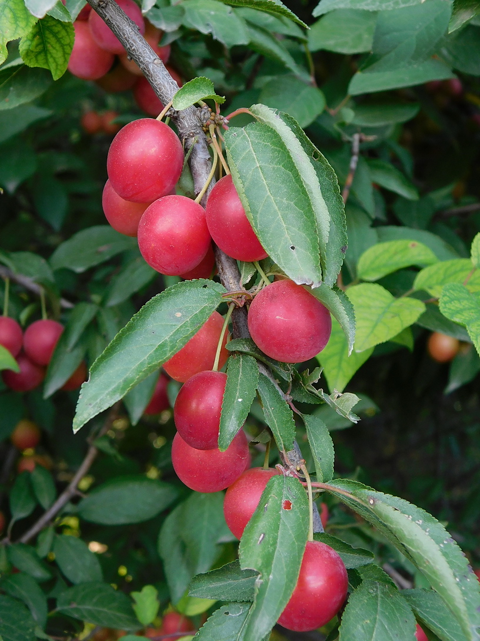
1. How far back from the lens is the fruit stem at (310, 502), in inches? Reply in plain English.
The distance between the lens and the fruit stem at (310, 502) is 9.3in.
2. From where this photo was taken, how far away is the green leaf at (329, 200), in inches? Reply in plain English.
The camera sees the green leaf at (329, 200) at a depth of 9.8in.
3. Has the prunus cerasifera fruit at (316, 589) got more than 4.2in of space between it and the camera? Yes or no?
Yes
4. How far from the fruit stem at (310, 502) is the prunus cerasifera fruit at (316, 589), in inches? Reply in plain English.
The prunus cerasifera fruit at (316, 589) and the fruit stem at (310, 502) sit about 0.9in from each other.
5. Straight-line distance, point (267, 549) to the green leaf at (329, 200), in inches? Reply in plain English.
Measured in 3D, the distance from point (267, 549) to the green leaf at (329, 200) is 3.9in.
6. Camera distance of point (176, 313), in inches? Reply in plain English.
Measured from the camera, point (176, 313) is 9.2in away.
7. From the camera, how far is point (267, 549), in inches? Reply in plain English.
The camera is separated from point (267, 549) by 8.6in.
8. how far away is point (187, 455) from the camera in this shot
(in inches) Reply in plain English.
The depth of point (187, 455) is 9.9in.
